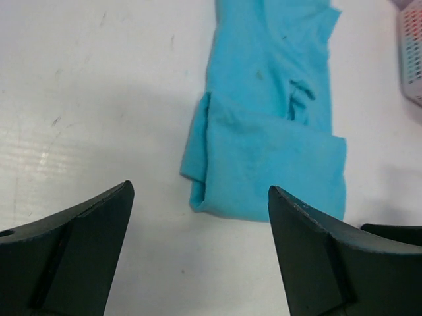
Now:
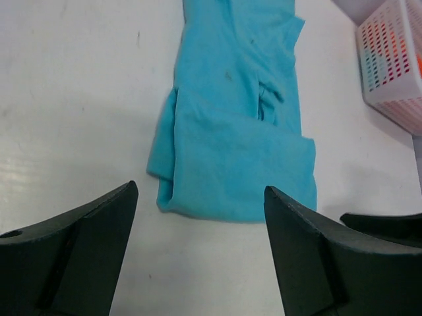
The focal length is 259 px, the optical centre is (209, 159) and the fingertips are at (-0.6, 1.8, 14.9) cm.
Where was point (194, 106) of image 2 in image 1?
[226, 110]
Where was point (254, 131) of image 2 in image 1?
[284, 132]
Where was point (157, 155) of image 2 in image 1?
[190, 158]
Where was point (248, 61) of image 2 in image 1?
[279, 59]
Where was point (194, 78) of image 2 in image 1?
[226, 80]
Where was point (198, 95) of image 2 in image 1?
[230, 98]
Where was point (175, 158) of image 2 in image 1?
[207, 161]
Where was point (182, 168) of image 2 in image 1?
[214, 171]
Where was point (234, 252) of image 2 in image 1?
[262, 250]
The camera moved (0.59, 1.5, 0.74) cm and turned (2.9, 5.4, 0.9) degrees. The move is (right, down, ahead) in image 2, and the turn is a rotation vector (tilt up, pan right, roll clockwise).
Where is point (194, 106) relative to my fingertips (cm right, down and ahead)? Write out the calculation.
In image 1: (226, 110)
Lens distortion: small
Corrected for the turn = (226, 110) rotated by (-2.9, -5.4, -0.9) degrees = (201, 123)
Disparity in y = 123 − 106 = 17 px
Pixels from centre = 123 − 159 = -36 px
Depth = (focal length × move down − pixels from centre × move ahead) ÷ disparity = (259 × 1.5 − (-36) × 0.74) ÷ 17 = (388.5 − (-26.64)) ÷ 17 = 415.14 ÷ 17 = 24.4 cm
Right of the camera = (x − centre x) × depth ÷ focal length = (194 − 209) × 24.4 ÷ 259 = -1.4 cm
Down from the camera = (y − centre y) × depth ÷ focal length = (106 − 159) × 24.4 ÷ 259 = -5.0 cm
Offset = (right, down, depth) − fingertips = (-1.4, -5.0, 24.4) − (-0.6, 1.8, 14.9) = (-0.8, -6.8, 9.5) cm
Would closing now pinch that exact spot? no
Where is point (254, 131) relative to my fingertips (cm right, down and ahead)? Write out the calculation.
In image 1: (284, 132)
Lens distortion: small
Corrected for the turn = (284, 132) rotated by (-2.9, -5.4, -0.9) degrees = (258, 145)
Disparity in y = 145 − 131 = 14 px
Pixels from centre = 145 − 159 = -14 px
Depth = (focal length × move down − pixels from centre × move ahead) ÷ disparity = (259 × 1.5 − (-14) × 0.74) ÷ 14 = (388.5 − (-10.36)) ÷ 14 = 398.86 ÷ 14 = 28.5 cm
Right of the camera = (x − centre x) × depth ÷ focal length = (254 − 209) × 28.5 ÷ 259 = 5.0 cm
Down from the camera = (y − centre y) × depth ÷ focal length = (131 − 159) × 28.5 ÷ 259 = -3.1 cm
Offset = (right, down, depth) − fingertips = (5.0, -3.1, 28.5) − (-0.6, 1.8, 14.9) = (5.6, -4.9, 13.6) cm
Would closing now pinch that exact spot? no
